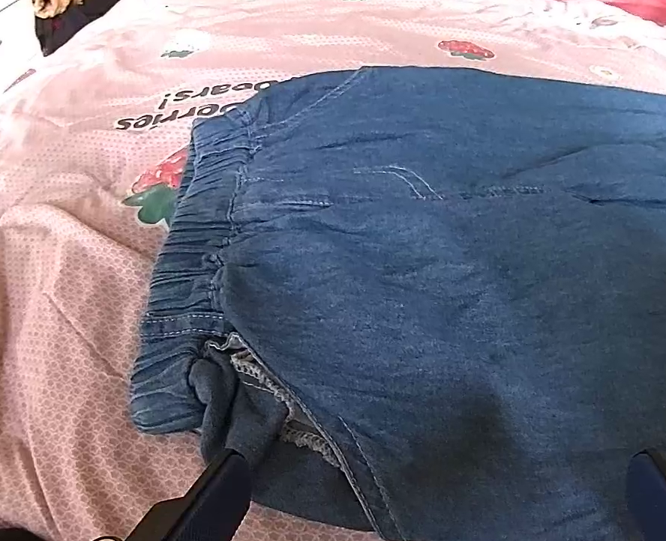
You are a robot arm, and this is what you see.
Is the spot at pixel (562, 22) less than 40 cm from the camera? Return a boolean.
False
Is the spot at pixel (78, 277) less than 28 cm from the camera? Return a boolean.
True
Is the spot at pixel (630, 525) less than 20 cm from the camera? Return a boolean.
True
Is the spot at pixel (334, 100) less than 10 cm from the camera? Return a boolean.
False
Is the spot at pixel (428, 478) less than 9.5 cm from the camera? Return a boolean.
False
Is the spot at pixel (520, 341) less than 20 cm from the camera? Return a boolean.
True
